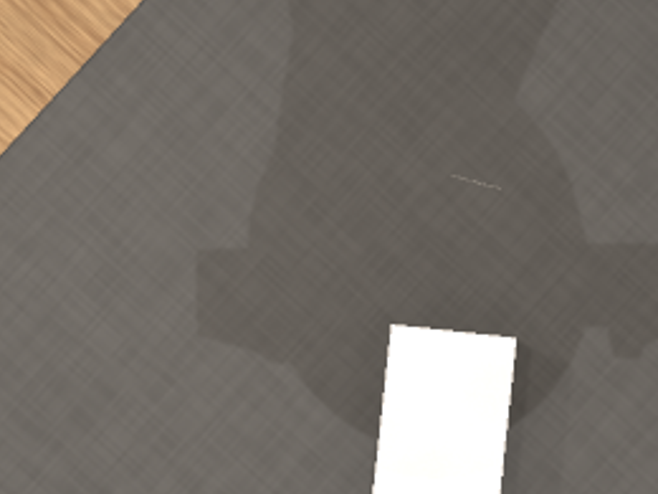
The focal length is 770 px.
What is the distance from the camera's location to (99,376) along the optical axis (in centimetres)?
24.4

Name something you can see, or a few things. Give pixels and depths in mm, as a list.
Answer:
- block (441, 437): 212 mm

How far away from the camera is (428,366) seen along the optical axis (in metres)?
0.21

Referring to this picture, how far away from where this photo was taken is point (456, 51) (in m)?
0.24

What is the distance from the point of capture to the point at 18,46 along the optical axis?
110.9 cm
